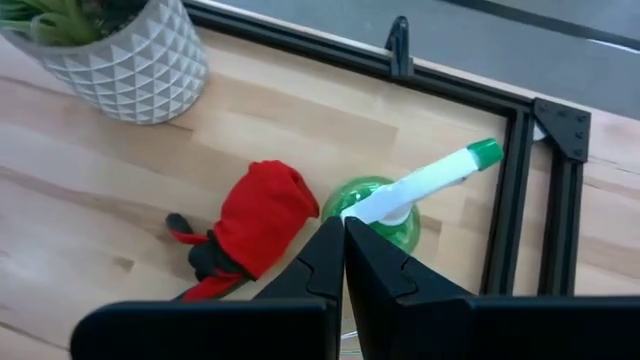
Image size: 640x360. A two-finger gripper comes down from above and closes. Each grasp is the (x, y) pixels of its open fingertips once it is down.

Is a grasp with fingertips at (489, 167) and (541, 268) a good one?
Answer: No

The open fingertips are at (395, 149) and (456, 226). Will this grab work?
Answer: Yes

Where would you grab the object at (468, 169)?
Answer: [[400, 164], [428, 219]]

